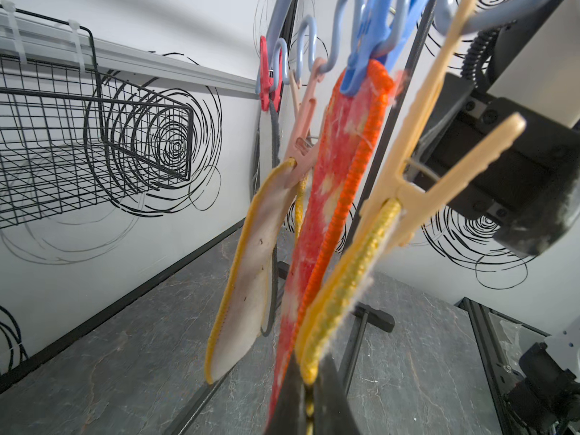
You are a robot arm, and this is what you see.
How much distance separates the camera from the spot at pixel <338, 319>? 75 mm from the camera.
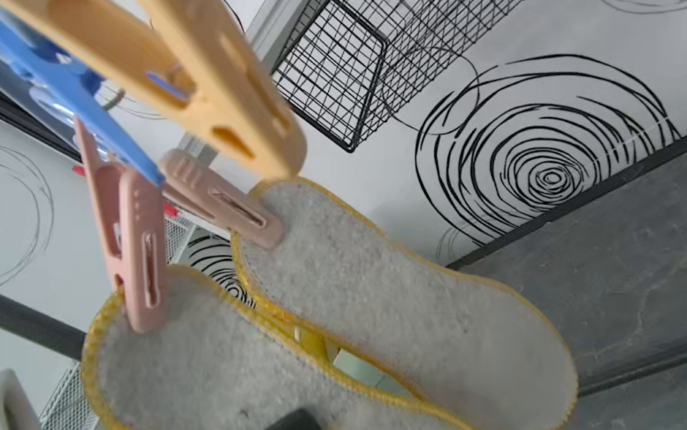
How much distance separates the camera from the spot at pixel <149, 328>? 191 mm from the camera.
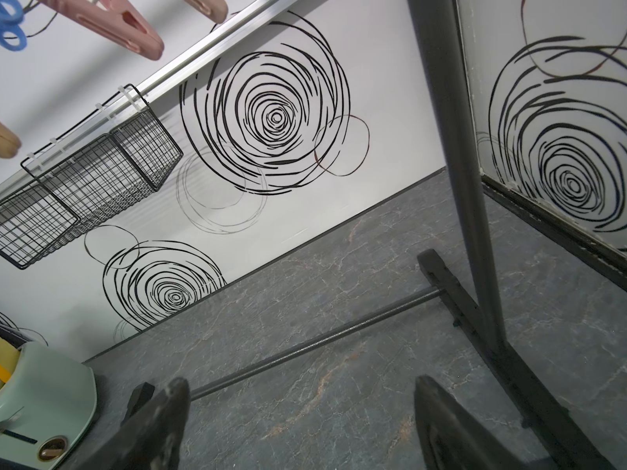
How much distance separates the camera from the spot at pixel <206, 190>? 573 mm from the camera.
